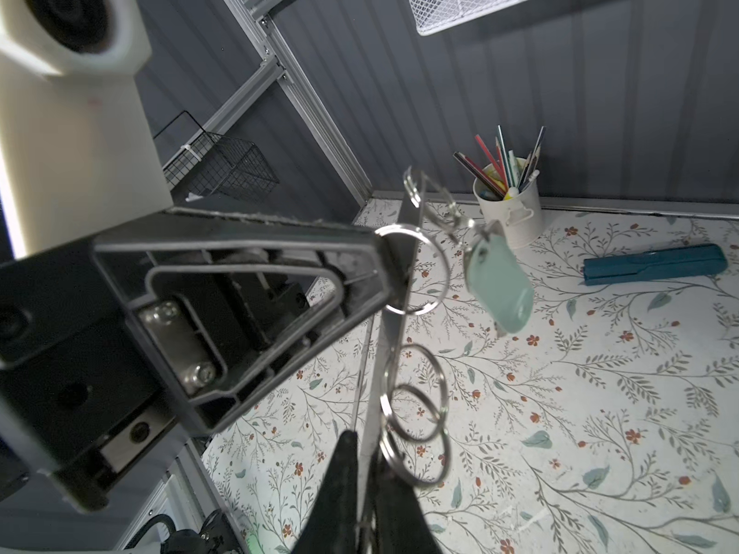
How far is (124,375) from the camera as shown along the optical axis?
92mm

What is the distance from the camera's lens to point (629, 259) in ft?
1.367

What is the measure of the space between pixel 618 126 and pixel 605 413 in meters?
0.367

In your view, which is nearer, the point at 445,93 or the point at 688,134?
the point at 688,134

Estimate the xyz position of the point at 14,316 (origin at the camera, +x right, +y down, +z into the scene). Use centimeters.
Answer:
(-8.1, 0.8, 7.0)

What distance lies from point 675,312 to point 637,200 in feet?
0.681

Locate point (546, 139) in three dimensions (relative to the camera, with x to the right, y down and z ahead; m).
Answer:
(0.293, -0.214, 0.512)

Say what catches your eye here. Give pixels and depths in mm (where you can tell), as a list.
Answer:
- pale mint-green tag (499,283)
- dark-teal oblong case (655,263): 401 mm

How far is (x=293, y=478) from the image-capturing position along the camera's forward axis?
1.737ft

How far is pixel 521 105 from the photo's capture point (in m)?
0.490

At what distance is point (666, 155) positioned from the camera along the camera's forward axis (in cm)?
43.7

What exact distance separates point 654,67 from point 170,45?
0.729 meters

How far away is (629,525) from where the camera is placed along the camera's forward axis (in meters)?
0.319

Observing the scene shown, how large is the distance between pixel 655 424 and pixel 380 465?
427 millimetres

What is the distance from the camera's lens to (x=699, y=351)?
1.183 ft

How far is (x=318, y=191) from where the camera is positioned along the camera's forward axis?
81.3 centimetres

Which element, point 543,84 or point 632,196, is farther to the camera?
point 632,196

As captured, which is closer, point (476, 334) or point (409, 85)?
point (476, 334)
